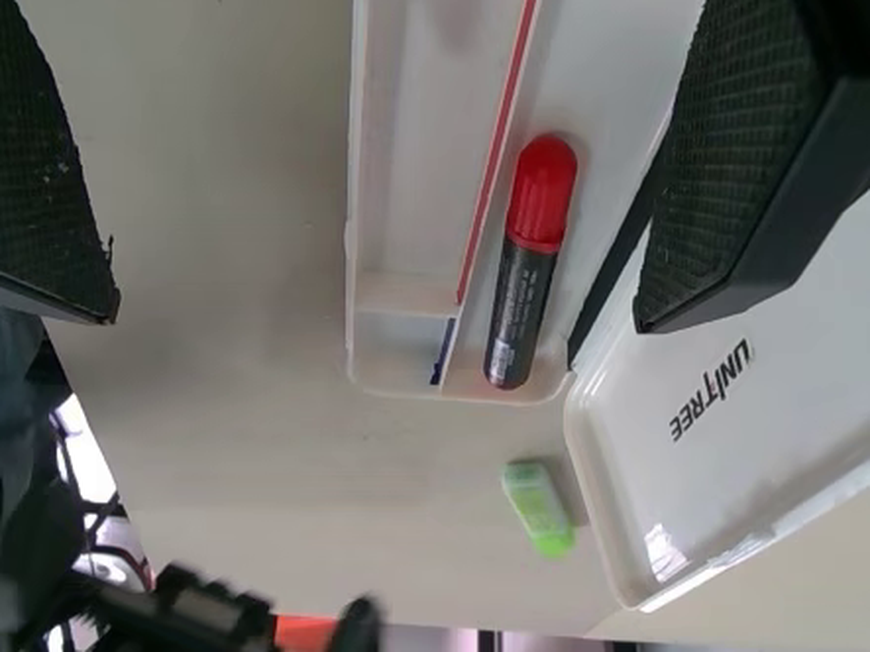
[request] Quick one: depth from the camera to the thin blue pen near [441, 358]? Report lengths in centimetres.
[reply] 31 cm.
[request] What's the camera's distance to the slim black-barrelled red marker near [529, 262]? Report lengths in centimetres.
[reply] 24 cm.
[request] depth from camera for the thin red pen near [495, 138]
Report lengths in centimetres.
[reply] 21 cm.
